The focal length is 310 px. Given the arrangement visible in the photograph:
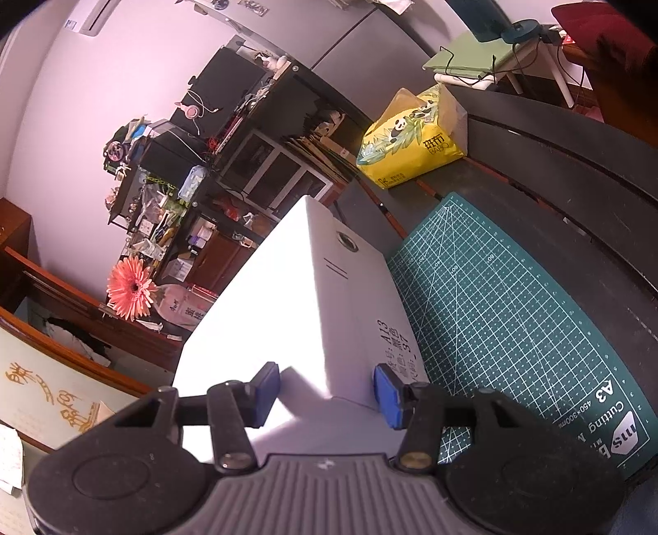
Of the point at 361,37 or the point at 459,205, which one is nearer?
the point at 459,205

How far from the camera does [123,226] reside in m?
1.946

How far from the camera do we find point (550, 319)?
159mm

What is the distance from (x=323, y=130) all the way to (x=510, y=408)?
1.741m

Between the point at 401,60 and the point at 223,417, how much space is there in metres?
1.678

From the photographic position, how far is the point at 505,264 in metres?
0.205

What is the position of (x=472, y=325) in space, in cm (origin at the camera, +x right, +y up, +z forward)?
(10.8, -1.9, 20.9)

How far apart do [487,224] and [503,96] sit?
203 mm

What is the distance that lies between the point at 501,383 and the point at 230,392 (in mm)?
167

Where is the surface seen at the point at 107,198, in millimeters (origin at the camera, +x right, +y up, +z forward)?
(-1628, 751, 1758)

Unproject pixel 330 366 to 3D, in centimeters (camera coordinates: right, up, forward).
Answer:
(0.2, -2.9, 13.0)

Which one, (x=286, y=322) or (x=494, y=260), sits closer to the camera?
(x=286, y=322)

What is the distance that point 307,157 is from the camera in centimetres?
174.2

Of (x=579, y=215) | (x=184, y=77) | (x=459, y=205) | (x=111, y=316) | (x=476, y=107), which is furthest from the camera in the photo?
(x=111, y=316)

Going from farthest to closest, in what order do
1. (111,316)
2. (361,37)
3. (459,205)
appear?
(111,316) > (361,37) > (459,205)

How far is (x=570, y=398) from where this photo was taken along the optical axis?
0.127 metres

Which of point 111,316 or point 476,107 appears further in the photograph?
point 111,316

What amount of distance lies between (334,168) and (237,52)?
1.045m

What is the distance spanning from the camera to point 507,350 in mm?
177

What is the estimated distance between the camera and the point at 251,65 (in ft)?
4.691

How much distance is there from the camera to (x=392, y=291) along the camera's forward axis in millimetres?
254

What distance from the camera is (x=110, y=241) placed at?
2.023 m

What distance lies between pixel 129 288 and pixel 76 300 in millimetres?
2298
